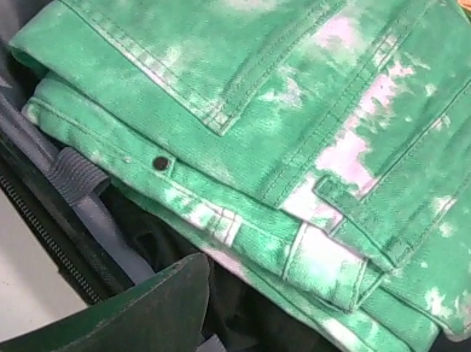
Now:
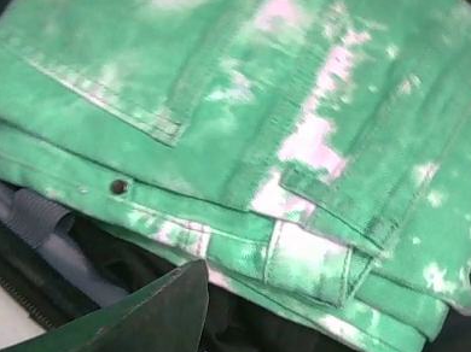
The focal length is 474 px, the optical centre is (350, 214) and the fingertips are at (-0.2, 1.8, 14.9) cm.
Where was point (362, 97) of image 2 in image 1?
[398, 125]
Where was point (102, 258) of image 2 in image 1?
[133, 228]
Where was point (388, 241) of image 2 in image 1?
[402, 261]
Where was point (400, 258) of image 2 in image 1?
[407, 278]
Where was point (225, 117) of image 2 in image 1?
[273, 118]
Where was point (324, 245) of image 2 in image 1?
[342, 253]
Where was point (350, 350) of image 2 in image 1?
out of view
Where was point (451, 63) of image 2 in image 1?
out of view
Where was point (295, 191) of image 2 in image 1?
[326, 199]
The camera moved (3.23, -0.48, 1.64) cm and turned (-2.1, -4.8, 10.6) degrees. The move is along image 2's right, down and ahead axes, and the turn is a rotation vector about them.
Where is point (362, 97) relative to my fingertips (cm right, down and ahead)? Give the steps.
In image 1: (398, 125)
Lens distortion: small
Without the rotation = (398, 125) rotated by (2.1, 4.8, -10.6) degrees = (420, 95)
Shift in x = 420 - 362 = 58 px
Pixels from centre = 420 - 350 = 70 px
Depth = (focal length · move right - pixels from centre · move ahead) / shift = (474 · 3.23 - 70 · 1.64) / 58 = (1531.02 - 114.8) / 58 = 1416.22 / 58 = 24.4 cm
Right of the camera = (x - centre x) · depth / focal length = (362 - 350) · 24.4 / 474 = 0.6 cm
Down from the camera = (y - centre y) · depth / focal length = (97 - 214) · 24.4 / 474 = -6.0 cm
From the fingertips = (right, down, depth) - fingertips = (0.6, -6.0, 24.4) - (-0.2, 1.8, 14.9) = (0.8, -7.8, 9.5) cm
Would closing now pinch that exact spot? no
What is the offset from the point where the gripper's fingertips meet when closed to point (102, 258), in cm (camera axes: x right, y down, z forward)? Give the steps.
In image 1: (133, 228)
Lens distortion: small
Without the rotation = (133, 228) rotated by (2.1, 4.8, -10.6) degrees = (184, 245)
Shift in x = 184 - 102 = 82 px
Pixels from centre = 184 - 350 = -166 px
Depth = (focal length · move right - pixels from centre · move ahead) / shift = (474 · 3.23 - (-166) · 1.64) / 82 = (1531.02 - (-272.24)) / 82 = 1803.26 / 82 = 22.0 cm
Right of the camera = (x - centre x) · depth / focal length = (102 - 350) · 22.0 / 474 = -11.5 cm
Down from the camera = (y - centre y) · depth / focal length = (258 - 214) · 22.0 / 474 = 2.0 cm
From the fingertips = (right, down, depth) - fingertips = (-11.5, 2.0, 22.0) - (-0.2, 1.8, 14.9) = (-11.3, 0.2, 7.1) cm
Would closing now pinch that exact spot? no
